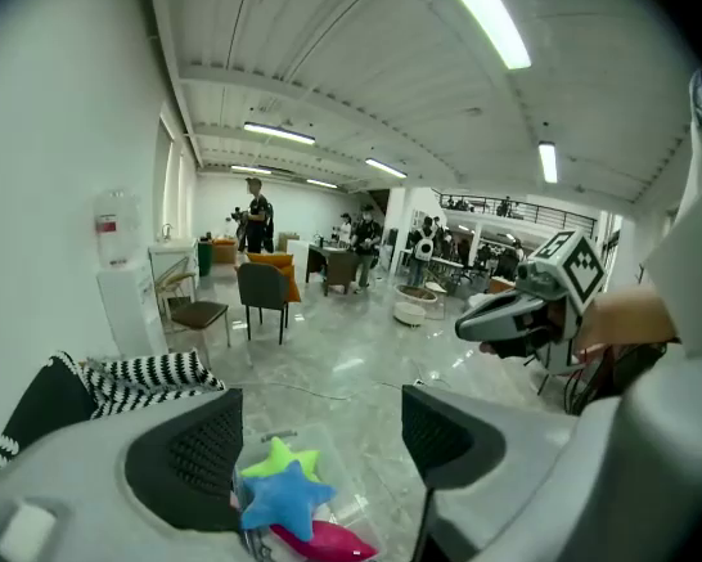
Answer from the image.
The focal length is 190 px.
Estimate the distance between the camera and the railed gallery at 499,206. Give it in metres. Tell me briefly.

Roughly 4.65m from the viewpoint.

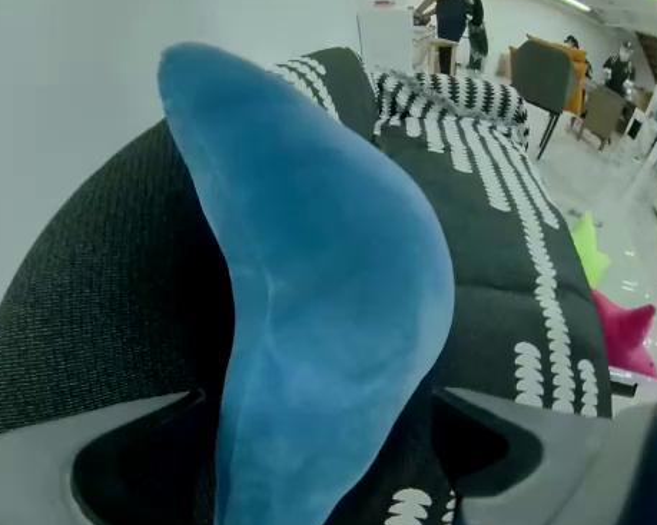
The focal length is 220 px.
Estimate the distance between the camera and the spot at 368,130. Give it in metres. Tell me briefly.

Roughly 0.60m from the viewpoint.

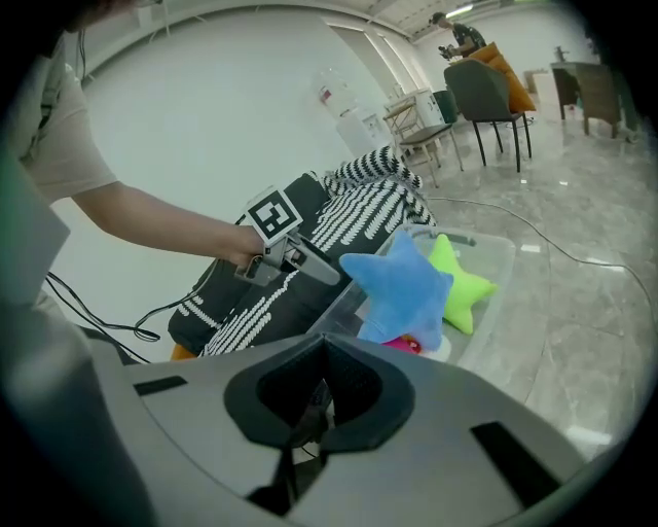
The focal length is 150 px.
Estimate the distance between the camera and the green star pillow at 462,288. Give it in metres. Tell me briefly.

Roughly 0.42m from the viewpoint.

